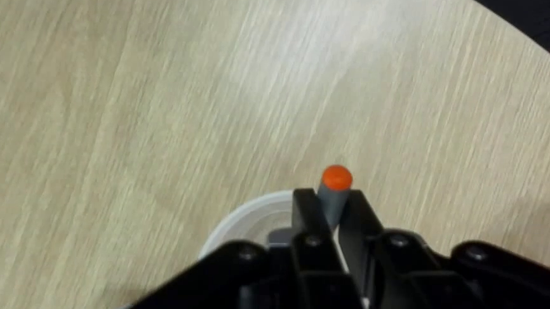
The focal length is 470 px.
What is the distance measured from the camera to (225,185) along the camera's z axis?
0.307 metres

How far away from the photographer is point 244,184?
308 millimetres

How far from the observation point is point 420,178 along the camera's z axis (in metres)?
0.314

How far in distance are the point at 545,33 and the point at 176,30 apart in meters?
1.082

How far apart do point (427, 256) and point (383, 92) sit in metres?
0.209

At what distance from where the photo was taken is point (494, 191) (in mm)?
317

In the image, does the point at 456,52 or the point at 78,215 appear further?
the point at 456,52

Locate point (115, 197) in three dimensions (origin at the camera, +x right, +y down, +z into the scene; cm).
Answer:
(-10.6, 2.9, 30.3)

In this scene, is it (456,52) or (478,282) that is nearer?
(478,282)

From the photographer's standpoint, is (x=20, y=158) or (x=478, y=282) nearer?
(x=478, y=282)

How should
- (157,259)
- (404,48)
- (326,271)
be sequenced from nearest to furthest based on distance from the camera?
(326,271) < (157,259) < (404,48)

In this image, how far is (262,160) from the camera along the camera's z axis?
310mm

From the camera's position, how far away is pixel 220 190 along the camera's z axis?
0.307 metres

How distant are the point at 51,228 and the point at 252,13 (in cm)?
19.8

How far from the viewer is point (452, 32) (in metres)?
0.324

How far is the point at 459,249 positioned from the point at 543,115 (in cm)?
24.0

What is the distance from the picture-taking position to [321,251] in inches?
4.84

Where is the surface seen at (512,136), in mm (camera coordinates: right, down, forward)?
(156, -11, 321)

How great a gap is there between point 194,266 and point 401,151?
228mm

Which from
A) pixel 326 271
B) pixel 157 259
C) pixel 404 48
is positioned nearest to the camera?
pixel 326 271

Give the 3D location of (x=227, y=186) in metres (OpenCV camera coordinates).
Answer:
(-0.032, 0.022, 0.307)

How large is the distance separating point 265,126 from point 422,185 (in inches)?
4.35

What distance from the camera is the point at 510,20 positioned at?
1.125m
